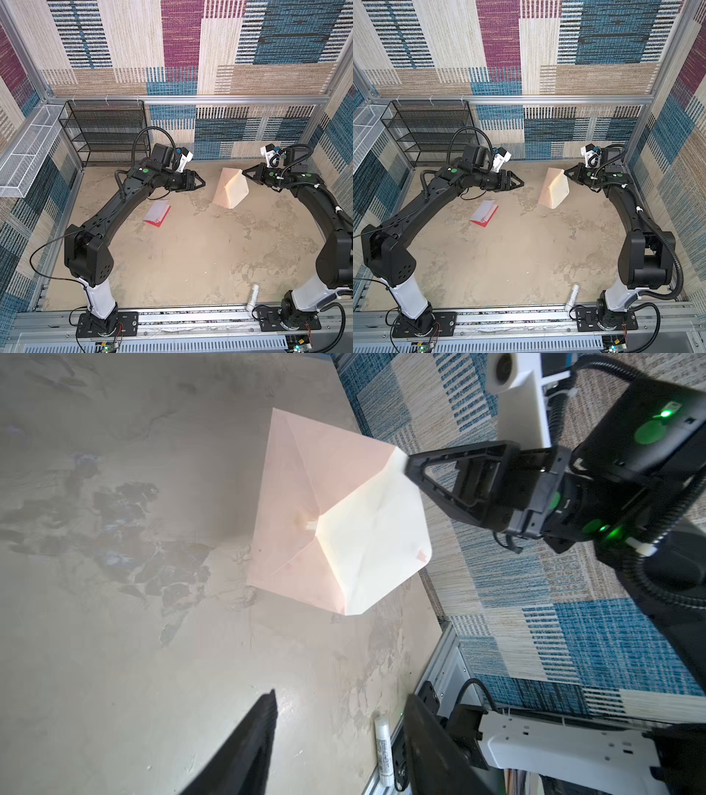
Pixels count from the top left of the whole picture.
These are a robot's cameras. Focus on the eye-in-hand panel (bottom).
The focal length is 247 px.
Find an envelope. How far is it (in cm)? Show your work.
Pixel: (336, 525)
Endpoints: (259, 496), (431, 549)
Span in pixels = √((431 − 259)² + (549 − 496)²) = 180 px
Physical span ≈ 17.4 cm
Depth = focal length × physical span / span in pixels = 247 × 17.4 / 180 = 23.9 cm
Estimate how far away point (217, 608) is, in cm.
31.5
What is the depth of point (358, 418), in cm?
67.0
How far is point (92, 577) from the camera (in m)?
0.244
